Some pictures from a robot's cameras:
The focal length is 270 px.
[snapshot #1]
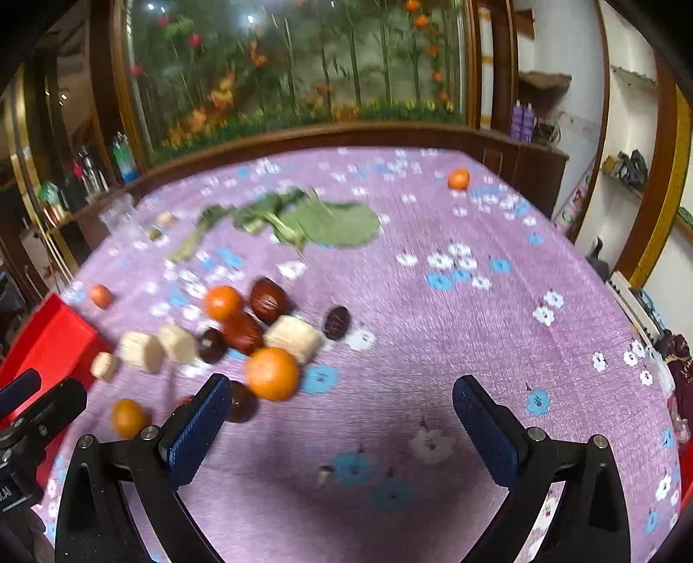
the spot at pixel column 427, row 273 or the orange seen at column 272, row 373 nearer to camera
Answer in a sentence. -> From the camera's viewpoint, the closer of the spot at pixel column 427, row 273 and the orange seen at column 272, row 373 is the orange seen at column 272, row 373.
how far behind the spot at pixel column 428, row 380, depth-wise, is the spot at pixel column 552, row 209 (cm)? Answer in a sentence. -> From the camera, the spot at pixel column 552, row 209 is more distant than the spot at pixel column 428, row 380 by 100.1 centimeters.
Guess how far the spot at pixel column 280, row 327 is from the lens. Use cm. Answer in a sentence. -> By my estimate, the spot at pixel column 280, row 327 is 18.2 centimeters from the camera.
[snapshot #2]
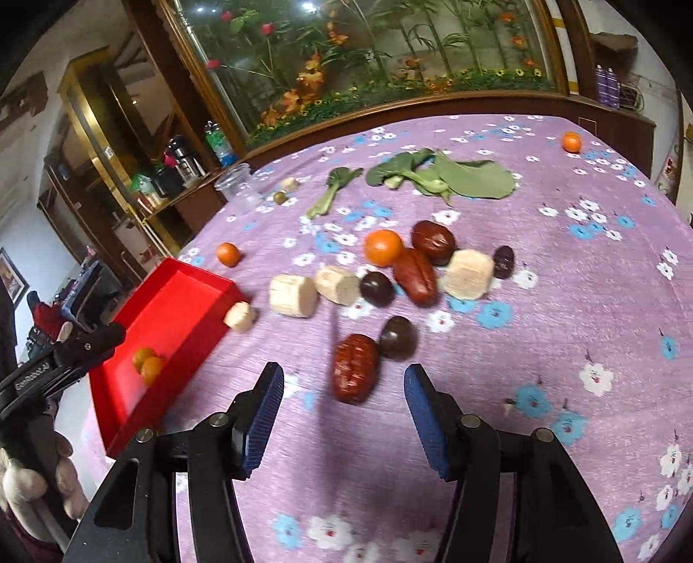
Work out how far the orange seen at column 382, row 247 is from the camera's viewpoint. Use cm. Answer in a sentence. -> The orange seen at column 382, row 247 has a depth from the camera of 21.9 centimeters.
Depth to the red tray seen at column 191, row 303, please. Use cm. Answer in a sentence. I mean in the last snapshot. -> The red tray seen at column 191, row 303 sits 31.3 centimeters from the camera.
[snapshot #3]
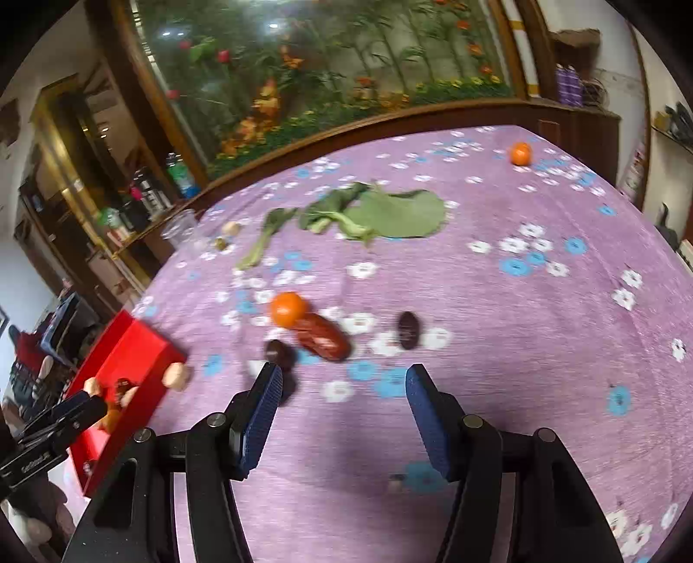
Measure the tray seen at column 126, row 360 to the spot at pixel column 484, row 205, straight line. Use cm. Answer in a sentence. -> The spot at pixel column 484, row 205 lies at a distance from the tray seen at column 126, row 360 of about 54.4 centimeters.
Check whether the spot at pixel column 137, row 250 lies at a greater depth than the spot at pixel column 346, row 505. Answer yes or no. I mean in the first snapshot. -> Yes
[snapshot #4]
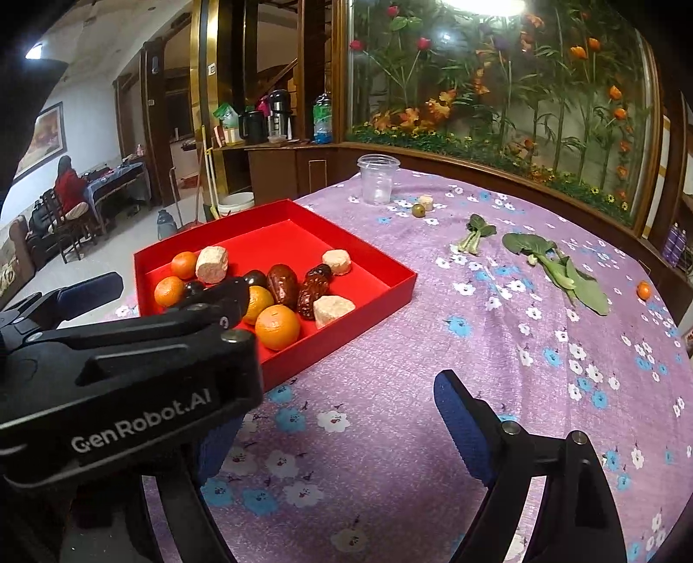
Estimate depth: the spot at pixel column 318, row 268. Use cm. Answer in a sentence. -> The spot at pixel column 318, row 268 sits 26.5 centimeters from the camera.
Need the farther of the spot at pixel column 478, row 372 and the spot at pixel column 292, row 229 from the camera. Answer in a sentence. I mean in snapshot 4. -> When the spot at pixel column 478, row 372 and the spot at pixel column 292, row 229 are compared by camera distance, the farther is the spot at pixel column 292, row 229.
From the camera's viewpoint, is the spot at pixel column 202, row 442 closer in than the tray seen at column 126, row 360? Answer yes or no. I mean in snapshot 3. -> Yes
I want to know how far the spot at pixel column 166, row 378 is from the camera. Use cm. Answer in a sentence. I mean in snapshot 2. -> The camera sees the spot at pixel column 166, row 378 at a depth of 20.4 centimeters.
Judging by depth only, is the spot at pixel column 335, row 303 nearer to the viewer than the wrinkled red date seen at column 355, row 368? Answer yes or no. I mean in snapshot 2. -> No
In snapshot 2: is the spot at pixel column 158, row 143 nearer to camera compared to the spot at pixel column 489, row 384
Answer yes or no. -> No
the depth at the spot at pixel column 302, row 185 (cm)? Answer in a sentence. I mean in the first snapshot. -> Along the camera's viewing axis, the spot at pixel column 302, row 185 is 45.0 centimeters out.
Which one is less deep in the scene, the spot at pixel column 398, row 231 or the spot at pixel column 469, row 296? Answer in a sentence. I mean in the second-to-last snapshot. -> Measured from the camera, the closer of the spot at pixel column 398, row 231 and the spot at pixel column 469, row 296 is the spot at pixel column 469, row 296.
